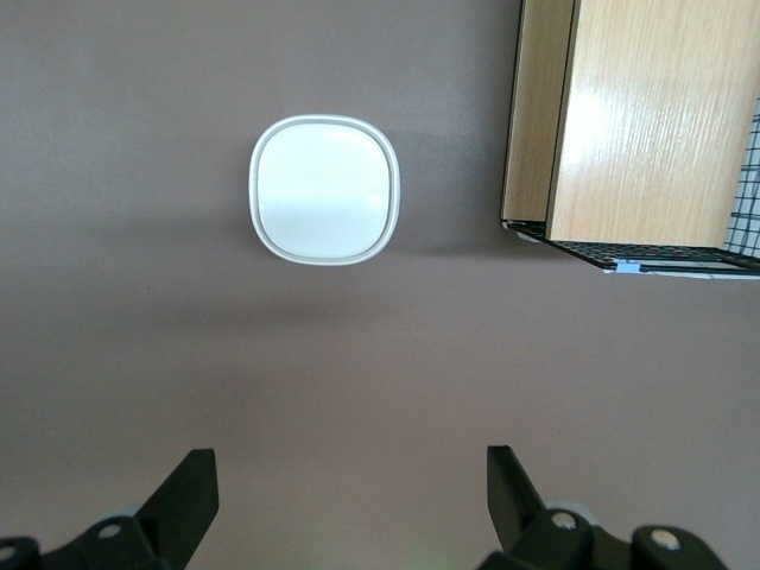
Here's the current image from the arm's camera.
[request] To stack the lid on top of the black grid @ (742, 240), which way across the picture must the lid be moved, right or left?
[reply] Right.
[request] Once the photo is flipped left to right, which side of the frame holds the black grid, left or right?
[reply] Left.
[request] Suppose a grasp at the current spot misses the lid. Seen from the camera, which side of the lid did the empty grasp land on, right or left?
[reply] Right.
